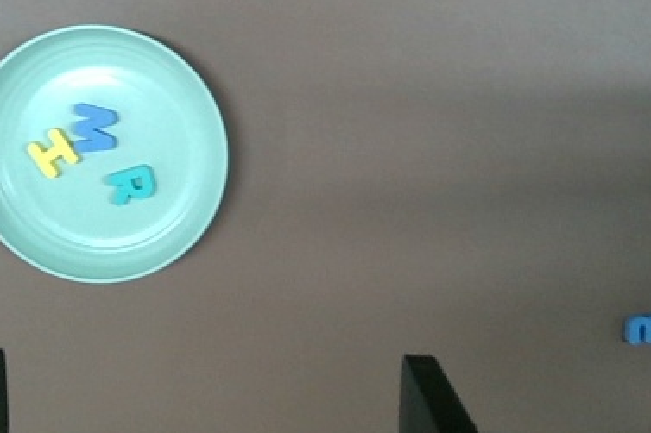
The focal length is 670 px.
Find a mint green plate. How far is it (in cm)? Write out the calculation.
Pixel: (78, 226)
Endpoints: (95, 26), (95, 282)
Size in the image = 282 − 26 = 256 px
True size ≈ 19.9 cm
Depth = focal length × true size ÷ size in the image = 670 × 19.9 ÷ 256 = 52.1 cm
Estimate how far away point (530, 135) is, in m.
0.536
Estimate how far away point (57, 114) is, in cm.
52.0
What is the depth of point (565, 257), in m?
0.552
